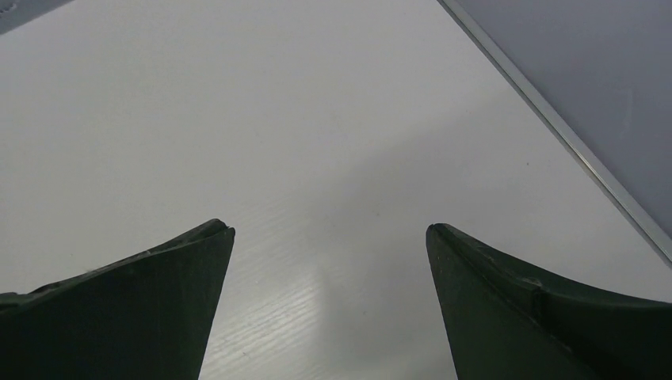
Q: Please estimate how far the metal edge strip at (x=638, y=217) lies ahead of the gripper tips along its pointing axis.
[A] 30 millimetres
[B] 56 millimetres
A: [B]
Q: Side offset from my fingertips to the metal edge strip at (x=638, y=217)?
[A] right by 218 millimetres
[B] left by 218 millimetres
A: [A]
